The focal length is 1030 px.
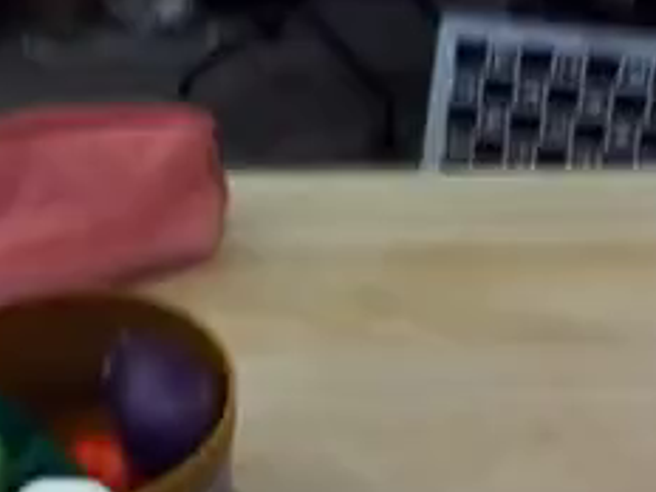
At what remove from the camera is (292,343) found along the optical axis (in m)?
0.573

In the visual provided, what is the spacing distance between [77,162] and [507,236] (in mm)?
270

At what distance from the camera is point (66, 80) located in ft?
9.681

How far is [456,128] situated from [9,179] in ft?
4.115

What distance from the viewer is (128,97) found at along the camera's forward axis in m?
2.868

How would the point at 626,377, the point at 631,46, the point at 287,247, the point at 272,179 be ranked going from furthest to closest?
the point at 631,46
the point at 272,179
the point at 287,247
the point at 626,377

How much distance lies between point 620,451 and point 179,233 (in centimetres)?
28.4

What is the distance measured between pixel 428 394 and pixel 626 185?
257 mm

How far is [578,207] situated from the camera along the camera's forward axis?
0.691 m

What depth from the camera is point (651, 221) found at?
0.679 metres

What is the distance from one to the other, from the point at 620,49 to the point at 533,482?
1.292 meters

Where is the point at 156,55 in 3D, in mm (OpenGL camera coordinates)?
(-508, 558, -3094)

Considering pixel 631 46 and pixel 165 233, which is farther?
pixel 631 46

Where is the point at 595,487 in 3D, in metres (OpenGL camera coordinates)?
(0.128, -0.116, -0.490)

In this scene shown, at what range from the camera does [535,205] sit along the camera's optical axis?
694 millimetres

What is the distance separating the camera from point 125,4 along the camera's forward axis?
10.876ft

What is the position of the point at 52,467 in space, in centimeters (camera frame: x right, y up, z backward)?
(-11.3, -9.1, -41.1)

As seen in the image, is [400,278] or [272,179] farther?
[272,179]

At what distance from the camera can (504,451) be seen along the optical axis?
1.667 feet

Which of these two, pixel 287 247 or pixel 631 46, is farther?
pixel 631 46

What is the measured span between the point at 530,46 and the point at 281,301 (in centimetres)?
120.1

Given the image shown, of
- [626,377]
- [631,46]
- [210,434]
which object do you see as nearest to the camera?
[210,434]

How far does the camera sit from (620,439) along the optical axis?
1.694ft
